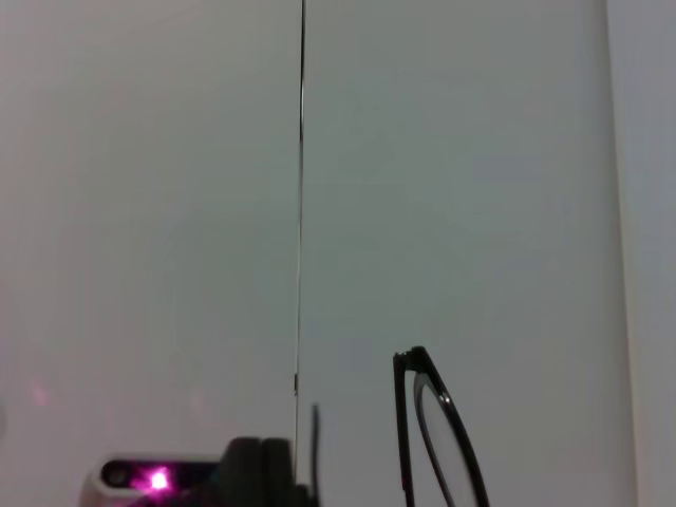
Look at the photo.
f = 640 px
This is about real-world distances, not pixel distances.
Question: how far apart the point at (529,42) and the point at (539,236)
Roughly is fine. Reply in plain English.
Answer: The segment joining the point at (529,42) and the point at (539,236) has a length of 10 inches.

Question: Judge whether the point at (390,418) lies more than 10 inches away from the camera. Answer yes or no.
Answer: Yes

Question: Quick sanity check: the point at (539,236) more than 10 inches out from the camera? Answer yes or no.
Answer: Yes

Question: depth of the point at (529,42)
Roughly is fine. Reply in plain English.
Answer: The camera depth at the point at (529,42) is 33 inches.

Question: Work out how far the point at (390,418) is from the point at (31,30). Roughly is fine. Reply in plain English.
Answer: The Euclidean distance from the point at (390,418) to the point at (31,30) measures 25 inches.

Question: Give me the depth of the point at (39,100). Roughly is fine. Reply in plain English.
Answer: The range from the camera to the point at (39,100) is 30 inches.

